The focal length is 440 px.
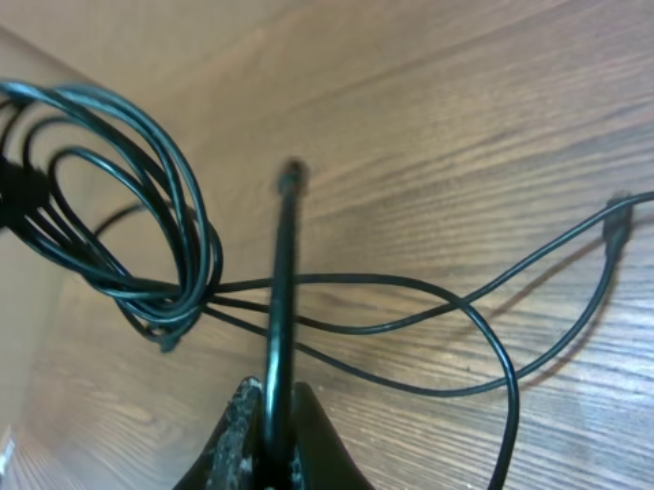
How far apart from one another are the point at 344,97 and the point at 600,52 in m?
0.221

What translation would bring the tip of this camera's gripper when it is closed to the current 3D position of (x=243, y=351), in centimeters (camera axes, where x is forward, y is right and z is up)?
(33.9, -7.5, -7.2)

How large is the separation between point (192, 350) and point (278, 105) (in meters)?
0.302

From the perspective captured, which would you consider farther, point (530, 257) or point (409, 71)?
point (409, 71)

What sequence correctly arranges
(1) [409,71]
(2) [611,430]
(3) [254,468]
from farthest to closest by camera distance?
(1) [409,71], (2) [611,430], (3) [254,468]

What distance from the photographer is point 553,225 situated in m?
0.287

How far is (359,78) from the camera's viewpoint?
447 mm

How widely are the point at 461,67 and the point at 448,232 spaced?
142mm

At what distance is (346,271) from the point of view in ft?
1.246

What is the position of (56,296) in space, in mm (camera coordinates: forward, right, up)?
(827, -535, -101)

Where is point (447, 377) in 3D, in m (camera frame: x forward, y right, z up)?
(0.299, 0.078, -0.087)

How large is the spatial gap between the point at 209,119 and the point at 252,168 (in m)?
0.165

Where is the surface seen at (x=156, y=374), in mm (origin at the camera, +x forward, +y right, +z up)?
(519, -208, -158)

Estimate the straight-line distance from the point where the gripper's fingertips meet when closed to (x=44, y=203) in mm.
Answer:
167

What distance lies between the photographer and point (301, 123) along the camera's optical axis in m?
0.485

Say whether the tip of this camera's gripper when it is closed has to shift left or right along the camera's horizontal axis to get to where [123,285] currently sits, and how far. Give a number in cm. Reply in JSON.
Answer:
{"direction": "left", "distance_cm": 8.8}

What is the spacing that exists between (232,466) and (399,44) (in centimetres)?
43.3

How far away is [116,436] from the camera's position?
21.14 inches

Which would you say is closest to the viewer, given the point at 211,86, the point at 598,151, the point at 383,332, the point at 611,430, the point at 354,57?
the point at 611,430

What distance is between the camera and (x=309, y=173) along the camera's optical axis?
1.478ft

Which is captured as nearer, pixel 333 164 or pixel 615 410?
pixel 615 410

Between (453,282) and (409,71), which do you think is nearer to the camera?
(453,282)

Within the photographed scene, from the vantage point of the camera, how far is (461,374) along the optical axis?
11.61 inches

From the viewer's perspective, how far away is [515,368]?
276 mm

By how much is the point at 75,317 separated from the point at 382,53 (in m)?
0.655

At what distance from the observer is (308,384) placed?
1.211ft

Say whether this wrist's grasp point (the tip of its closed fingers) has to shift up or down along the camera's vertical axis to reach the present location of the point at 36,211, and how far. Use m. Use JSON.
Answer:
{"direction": "up", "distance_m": 0.050}
